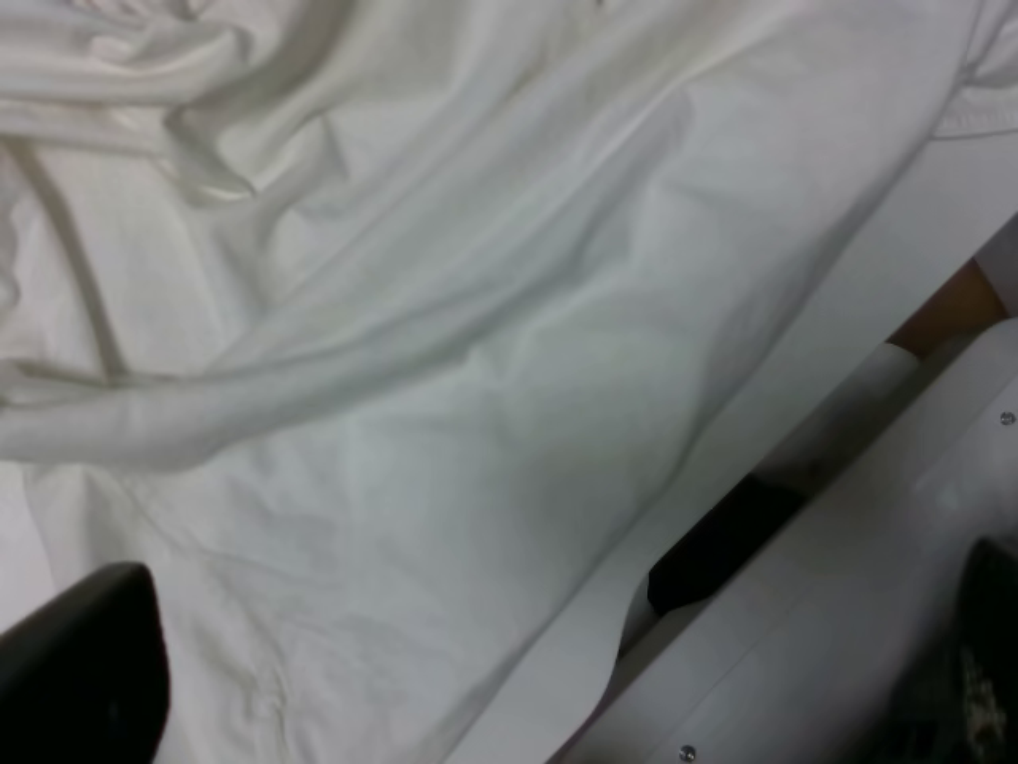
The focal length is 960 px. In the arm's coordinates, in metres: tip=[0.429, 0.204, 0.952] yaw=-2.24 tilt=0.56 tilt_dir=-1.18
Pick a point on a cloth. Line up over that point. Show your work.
Cloth: pixel (398, 368)
Spot straight below the gripper: (344, 529)
Gap right in the image ≈ 0.016 m
Gap up in the image ≈ 0.054 m
Image right, in the arm's axes = (cos(yaw), sin(yaw)) = (cos(-2.24), sin(-2.24)) = (-0.620, -0.784)
Image up, in the arm's axes = (-sin(yaw), cos(yaw)) = (0.784, -0.620)
Move = gap right * image right + gap up * image up = 0.016 * (-0.620, -0.784) + 0.054 * (0.784, -0.620) = (0.032, -0.046) m
Target = tip + move = (0.429, 0.204) + (0.032, -0.046) = (0.461, 0.158) m
Length of the move = sqrt(0.032^2 + (-0.046)^2) = 0.056 m
Lined up before moving (within 0.02 m)? 0.056 >= 0.02, so no
